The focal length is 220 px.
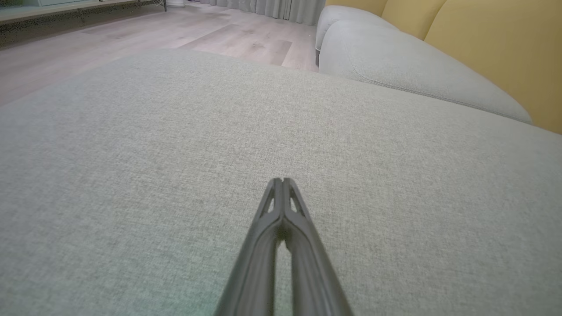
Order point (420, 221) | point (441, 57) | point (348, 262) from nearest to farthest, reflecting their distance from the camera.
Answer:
point (348, 262) < point (420, 221) < point (441, 57)

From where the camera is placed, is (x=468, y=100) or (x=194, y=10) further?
(x=194, y=10)

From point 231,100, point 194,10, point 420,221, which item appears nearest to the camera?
point 420,221

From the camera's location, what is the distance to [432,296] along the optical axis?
11.9 cm

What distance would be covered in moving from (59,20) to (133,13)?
0.623 m

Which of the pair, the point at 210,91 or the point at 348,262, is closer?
the point at 348,262

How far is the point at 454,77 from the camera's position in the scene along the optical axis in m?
0.584

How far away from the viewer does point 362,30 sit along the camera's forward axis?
0.968 m

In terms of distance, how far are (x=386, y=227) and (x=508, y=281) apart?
82 millimetres

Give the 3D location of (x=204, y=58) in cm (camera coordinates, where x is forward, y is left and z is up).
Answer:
(34.2, 12.3, 17.6)

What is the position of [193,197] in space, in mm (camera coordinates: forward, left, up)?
(142, 58, -20)

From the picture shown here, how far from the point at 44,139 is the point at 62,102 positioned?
6.2cm

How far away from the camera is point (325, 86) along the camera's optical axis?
1.003ft

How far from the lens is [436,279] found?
12.5 cm

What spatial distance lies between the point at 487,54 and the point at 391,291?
1.169 metres

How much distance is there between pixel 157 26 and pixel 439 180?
2328 mm

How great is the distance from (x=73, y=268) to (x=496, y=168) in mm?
348

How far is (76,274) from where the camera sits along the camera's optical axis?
0.108m

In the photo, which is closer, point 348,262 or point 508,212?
point 348,262

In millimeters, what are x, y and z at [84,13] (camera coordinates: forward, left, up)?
(1729, 1685, 1327)

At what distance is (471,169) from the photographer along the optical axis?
0.201m

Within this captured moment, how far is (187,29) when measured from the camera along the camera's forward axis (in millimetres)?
1834

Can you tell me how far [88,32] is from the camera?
143.1 cm
